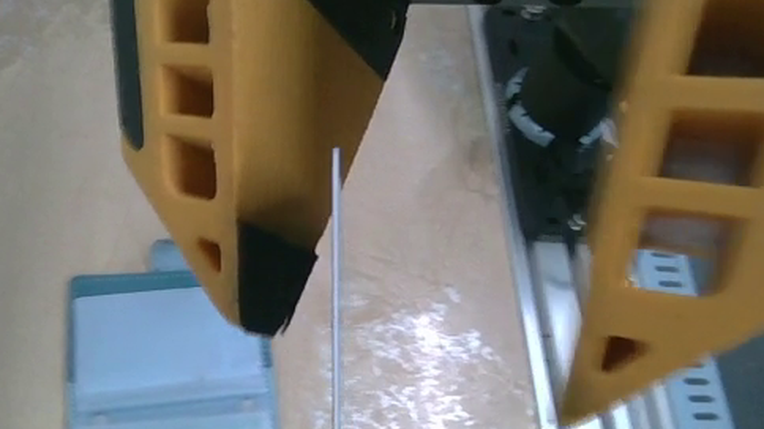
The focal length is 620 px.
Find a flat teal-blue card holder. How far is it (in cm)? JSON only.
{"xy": [169, 426], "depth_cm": 30.9}
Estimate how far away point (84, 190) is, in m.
0.356
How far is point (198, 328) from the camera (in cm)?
33.2
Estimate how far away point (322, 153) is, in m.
0.114
